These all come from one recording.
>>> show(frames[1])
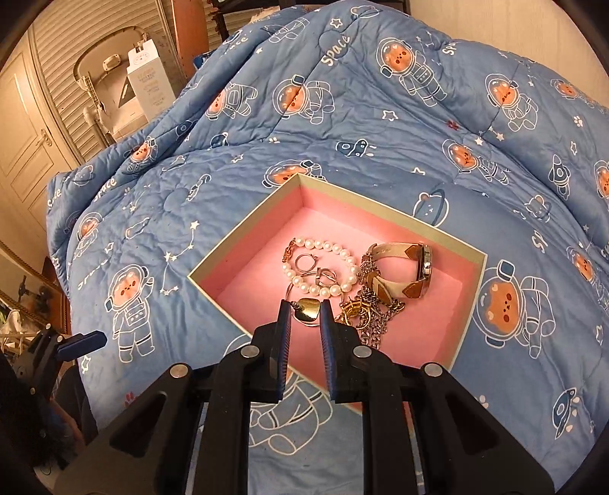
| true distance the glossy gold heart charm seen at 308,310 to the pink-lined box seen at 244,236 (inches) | 4.4 |
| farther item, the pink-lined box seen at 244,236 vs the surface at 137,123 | surface at 137,123 |
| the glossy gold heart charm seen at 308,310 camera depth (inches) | 4.8 |
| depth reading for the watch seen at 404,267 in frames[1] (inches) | 8.0 |
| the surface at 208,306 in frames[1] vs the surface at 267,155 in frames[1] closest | surface at 208,306 in frames[1] |
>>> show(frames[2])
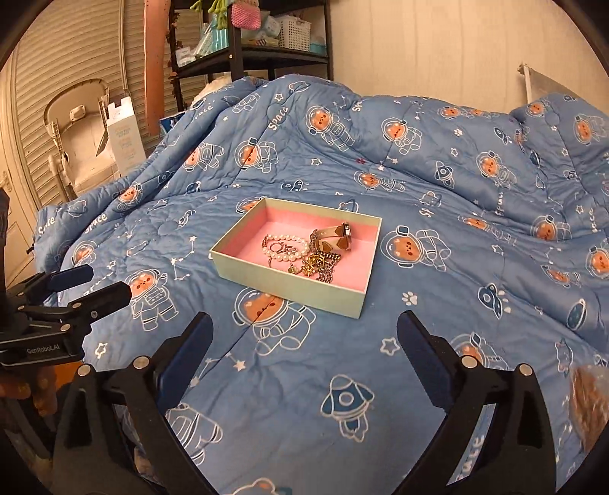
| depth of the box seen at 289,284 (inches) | 10.2 |
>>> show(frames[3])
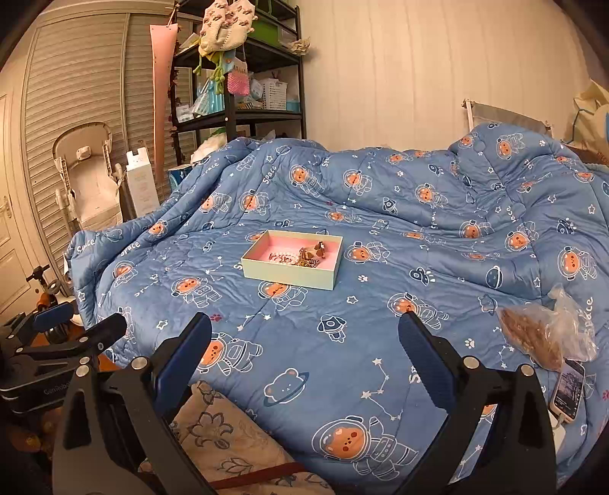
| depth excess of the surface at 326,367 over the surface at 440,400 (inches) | 9.1 |
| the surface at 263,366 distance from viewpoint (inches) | 11.7 |
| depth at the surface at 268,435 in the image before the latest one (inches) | 5.9 |
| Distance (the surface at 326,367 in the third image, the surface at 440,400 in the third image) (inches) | 10.1 |
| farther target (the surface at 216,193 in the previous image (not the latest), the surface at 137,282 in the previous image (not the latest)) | surface at 216,193 in the previous image (not the latest) |
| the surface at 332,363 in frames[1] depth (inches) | 3.0 |
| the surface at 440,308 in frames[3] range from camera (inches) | 14.9 |
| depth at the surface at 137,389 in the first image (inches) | 5.9 |
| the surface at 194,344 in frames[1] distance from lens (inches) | 7.1 |
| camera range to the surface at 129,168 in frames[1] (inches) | 14.3 |
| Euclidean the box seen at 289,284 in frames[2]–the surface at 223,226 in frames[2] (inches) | 8.1 |
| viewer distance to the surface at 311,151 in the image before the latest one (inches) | 21.4 |
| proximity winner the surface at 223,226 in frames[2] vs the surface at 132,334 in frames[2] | surface at 132,334 in frames[2] |
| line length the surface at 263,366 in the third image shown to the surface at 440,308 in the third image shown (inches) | 13.0 |
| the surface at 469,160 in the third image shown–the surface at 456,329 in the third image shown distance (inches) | 26.1 |
